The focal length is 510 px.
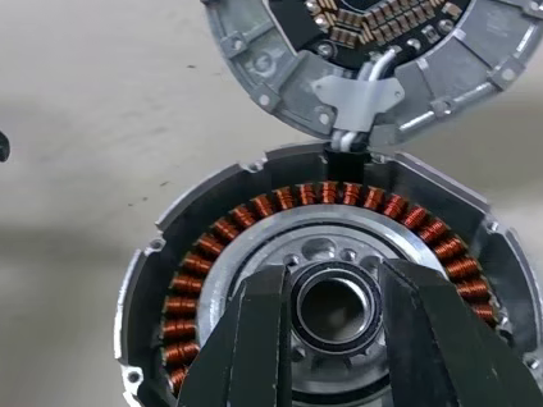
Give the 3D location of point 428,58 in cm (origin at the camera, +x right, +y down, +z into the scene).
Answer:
(3.9, -3.6, 12.6)

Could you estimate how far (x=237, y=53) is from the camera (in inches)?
5.09

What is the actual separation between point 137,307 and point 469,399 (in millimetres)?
78

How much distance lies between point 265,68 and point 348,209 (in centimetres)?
4.3

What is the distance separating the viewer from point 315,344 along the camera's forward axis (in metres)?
0.10

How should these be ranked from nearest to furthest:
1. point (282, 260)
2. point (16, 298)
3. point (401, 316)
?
point (401, 316) → point (282, 260) → point (16, 298)

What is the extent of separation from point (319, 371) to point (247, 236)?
0.04m

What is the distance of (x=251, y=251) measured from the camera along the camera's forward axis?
0.12m

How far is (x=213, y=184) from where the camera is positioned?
0.13 m

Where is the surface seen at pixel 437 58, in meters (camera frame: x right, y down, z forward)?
(0.041, -0.036, 0.126)

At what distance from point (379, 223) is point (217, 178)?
0.140 ft

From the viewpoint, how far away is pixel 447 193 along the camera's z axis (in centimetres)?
12.1

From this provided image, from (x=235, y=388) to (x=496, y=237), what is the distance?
80 mm

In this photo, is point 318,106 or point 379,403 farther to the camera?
point 318,106

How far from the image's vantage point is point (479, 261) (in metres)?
0.12

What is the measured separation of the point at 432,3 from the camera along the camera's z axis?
0.13 m

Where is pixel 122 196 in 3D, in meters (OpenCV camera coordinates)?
(-0.051, -0.002, 0.175)

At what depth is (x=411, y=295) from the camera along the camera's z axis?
0.269 feet

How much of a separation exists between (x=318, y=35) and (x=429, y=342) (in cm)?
8.8

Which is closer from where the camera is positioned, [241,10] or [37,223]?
[241,10]

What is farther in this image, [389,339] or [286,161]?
[286,161]

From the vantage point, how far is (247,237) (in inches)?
4.67

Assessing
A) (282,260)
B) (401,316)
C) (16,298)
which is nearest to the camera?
(401,316)
